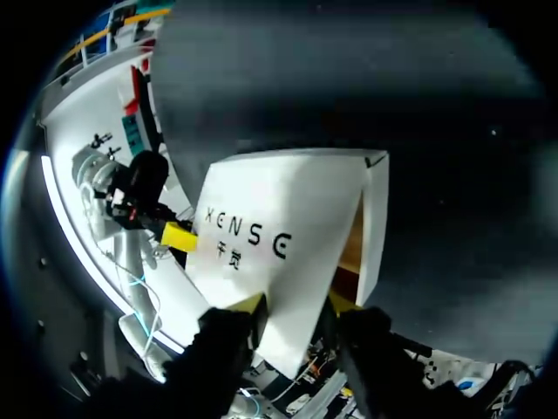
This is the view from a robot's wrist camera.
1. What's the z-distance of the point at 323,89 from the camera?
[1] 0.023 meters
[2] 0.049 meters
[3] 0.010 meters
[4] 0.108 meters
[4] 0.108 meters
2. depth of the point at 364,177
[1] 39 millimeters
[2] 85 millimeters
[2] 85 millimeters
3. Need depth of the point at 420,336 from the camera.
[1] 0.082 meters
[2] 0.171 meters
[2] 0.171 meters
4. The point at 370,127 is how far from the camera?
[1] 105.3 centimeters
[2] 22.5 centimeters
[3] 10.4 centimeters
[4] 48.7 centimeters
[3] 10.4 centimeters
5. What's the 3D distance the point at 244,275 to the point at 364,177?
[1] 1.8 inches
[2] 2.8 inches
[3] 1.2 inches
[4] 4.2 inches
[4] 4.2 inches
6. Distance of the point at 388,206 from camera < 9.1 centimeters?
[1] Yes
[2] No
[2] No
